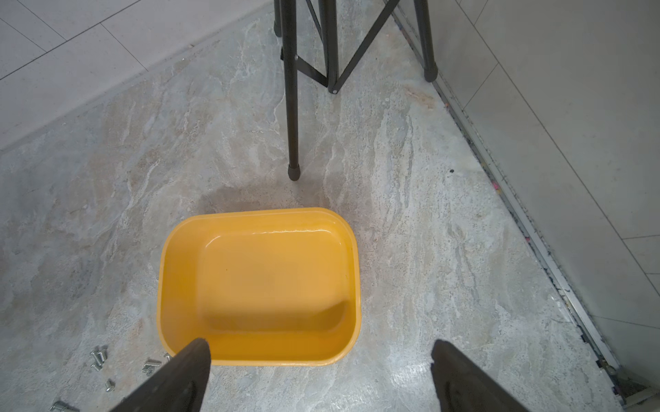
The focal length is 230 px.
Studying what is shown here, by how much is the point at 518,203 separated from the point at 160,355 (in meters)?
0.552

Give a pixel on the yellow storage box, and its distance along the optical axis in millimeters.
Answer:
(271, 353), 283 millimeters

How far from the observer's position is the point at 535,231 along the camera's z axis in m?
0.316

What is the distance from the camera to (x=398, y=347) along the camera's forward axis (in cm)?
30.3

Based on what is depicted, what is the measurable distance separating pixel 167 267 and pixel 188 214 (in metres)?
0.094

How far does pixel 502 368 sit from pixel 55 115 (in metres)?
0.825

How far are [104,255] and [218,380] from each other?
10.39 inches

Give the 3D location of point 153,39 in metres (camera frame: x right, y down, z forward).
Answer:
(-0.294, -0.294, 0.408)

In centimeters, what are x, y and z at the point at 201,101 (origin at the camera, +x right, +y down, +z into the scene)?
(-20.6, -18.9, 40.1)

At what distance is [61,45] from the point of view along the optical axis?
369mm

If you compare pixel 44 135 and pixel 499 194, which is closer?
pixel 499 194

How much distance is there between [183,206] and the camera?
0.372 m

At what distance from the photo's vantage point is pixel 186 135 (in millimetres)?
394

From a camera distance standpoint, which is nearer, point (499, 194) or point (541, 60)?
point (541, 60)

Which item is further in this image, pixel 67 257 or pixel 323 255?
pixel 67 257

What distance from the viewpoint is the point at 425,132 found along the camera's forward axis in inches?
13.64

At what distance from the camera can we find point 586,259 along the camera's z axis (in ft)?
0.929

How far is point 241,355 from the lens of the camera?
0.282 m
